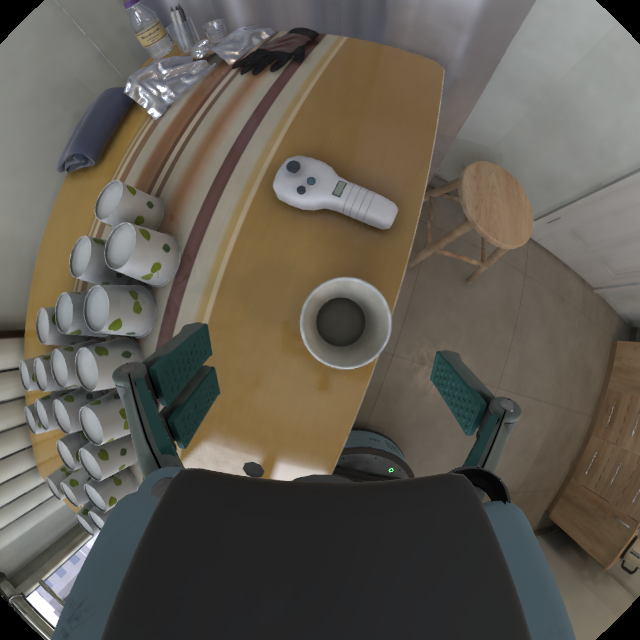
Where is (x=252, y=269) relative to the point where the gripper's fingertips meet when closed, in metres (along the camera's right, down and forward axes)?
(-0.078, -0.081, 0.146)

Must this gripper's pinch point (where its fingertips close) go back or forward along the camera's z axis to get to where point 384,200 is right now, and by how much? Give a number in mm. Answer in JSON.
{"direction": "forward", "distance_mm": 112}

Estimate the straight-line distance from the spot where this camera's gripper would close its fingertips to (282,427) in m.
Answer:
0.184

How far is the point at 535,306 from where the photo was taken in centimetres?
100.1

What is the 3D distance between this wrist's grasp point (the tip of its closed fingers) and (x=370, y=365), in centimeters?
15.6

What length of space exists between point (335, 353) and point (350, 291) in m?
0.059

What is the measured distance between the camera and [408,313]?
1018mm

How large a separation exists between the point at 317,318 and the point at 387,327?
0.091 meters

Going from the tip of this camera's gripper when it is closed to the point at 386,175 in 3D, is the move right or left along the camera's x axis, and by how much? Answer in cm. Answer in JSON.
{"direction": "right", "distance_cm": 8.1}

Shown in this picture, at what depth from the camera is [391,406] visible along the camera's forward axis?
102.0 centimetres

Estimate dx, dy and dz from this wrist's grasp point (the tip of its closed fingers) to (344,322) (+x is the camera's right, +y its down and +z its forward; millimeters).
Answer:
(24, -21, 138)

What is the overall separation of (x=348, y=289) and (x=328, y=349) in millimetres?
60

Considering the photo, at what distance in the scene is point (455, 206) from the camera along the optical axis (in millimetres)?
1010

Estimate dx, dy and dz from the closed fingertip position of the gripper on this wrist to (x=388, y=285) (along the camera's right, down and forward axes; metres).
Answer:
(0.074, -0.062, 0.143)

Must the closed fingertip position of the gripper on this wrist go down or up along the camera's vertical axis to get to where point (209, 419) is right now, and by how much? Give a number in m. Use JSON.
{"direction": "down", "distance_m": 0.100}

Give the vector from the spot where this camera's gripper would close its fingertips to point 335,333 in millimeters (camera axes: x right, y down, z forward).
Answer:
(15, -9, 138)

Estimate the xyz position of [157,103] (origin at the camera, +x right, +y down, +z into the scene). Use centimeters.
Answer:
(-28.4, -37.8, 26.2)

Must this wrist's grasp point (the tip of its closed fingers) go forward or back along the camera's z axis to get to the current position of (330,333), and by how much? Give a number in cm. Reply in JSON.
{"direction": "forward", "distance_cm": 13.8}

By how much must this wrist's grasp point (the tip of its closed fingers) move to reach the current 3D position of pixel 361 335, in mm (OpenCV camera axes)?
(42, -7, 137)

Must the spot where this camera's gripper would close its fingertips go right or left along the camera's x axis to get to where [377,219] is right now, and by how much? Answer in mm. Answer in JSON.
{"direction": "right", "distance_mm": 58}
